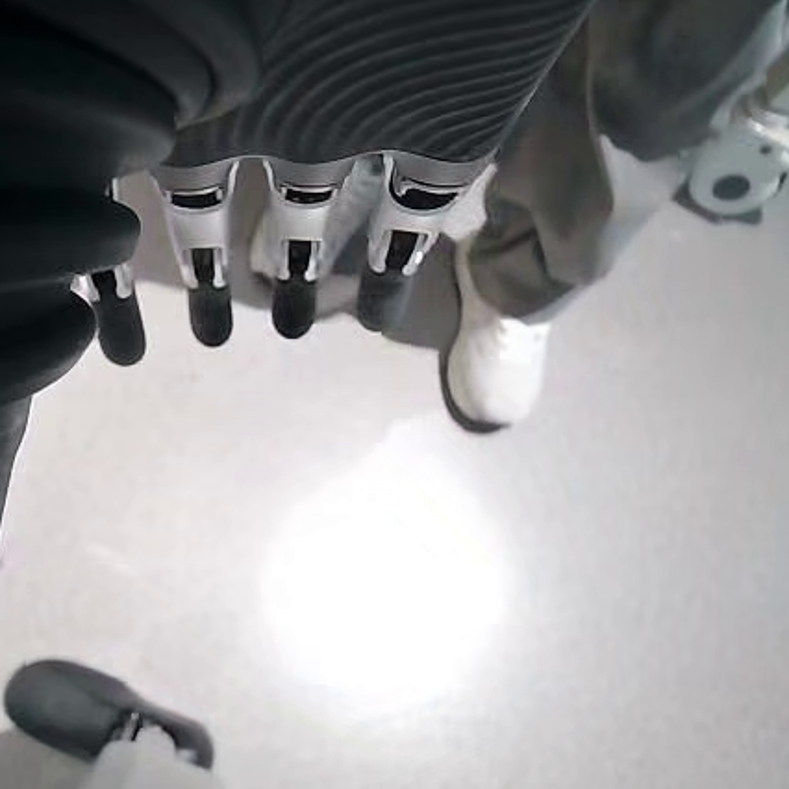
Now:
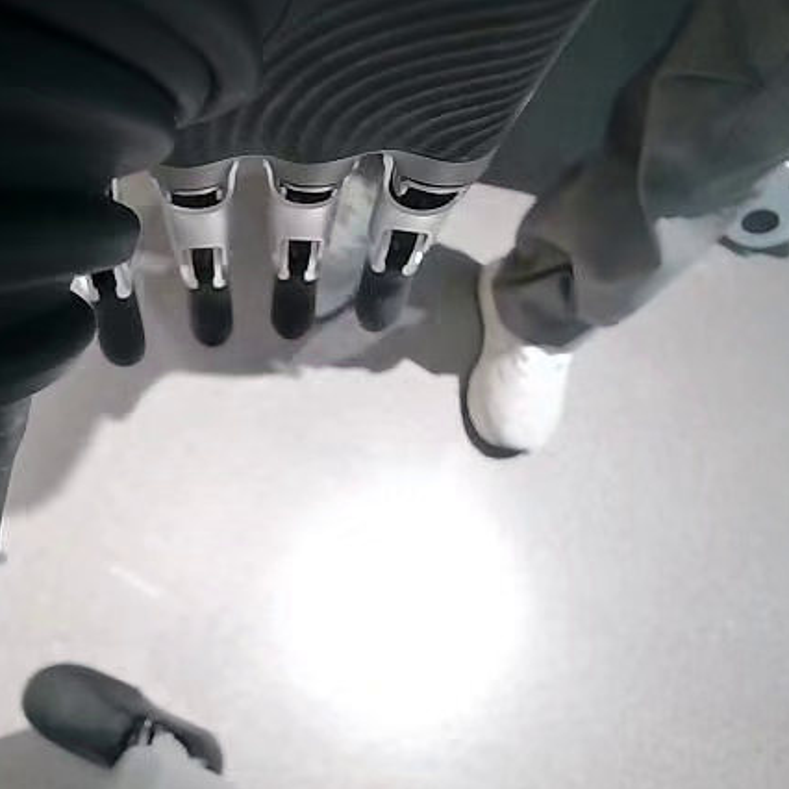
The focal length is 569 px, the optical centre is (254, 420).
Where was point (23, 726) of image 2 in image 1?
[5, 724]
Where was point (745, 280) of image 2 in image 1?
[717, 249]
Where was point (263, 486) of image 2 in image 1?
[245, 471]
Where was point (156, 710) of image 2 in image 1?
[143, 703]
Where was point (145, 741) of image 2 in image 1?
[129, 736]
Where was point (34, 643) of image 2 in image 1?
[15, 639]
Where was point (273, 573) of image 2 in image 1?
[258, 558]
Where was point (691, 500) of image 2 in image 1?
[671, 469]
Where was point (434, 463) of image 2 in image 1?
[416, 442]
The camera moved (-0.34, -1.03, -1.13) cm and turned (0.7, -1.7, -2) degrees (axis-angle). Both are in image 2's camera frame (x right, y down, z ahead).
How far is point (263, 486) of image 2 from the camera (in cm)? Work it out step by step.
Match in image 1: (245, 471)
Lens distortion: small
Corrected for the turn = (245, 471) rotated by (-0.7, 1.7, 2) degrees = (260, 478)
Shift in y = 478 - 486 = -8 px, too small to triangulate
Estimated depth ≈ 63.9 cm
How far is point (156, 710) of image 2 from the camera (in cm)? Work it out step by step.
Match in image 1: (143, 703)
Lens distortion: small
Corrected for the turn = (143, 703) rotated by (-0.7, 1.7, 2) degrees = (150, 706)
Shift in x = 150 - 156 = -6 px, too small to triangulate
Estimated depth ≈ 55.6 cm
